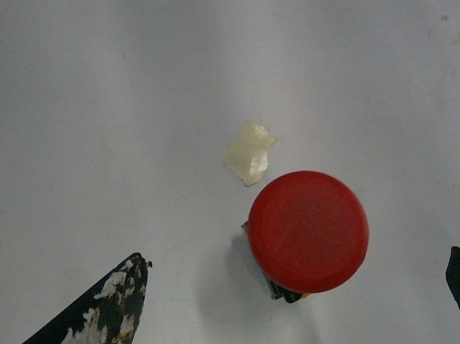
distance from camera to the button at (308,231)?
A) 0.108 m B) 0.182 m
A) 0.108 m
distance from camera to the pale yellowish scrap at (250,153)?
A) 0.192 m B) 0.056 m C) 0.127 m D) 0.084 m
A) 0.192 m
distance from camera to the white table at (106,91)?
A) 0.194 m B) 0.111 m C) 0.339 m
A) 0.194 m
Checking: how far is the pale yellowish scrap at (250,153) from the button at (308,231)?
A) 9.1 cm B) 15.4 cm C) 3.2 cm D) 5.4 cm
A) 9.1 cm
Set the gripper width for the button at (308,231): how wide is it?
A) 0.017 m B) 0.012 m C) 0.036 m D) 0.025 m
C) 0.036 m
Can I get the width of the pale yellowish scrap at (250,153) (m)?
0.022 m
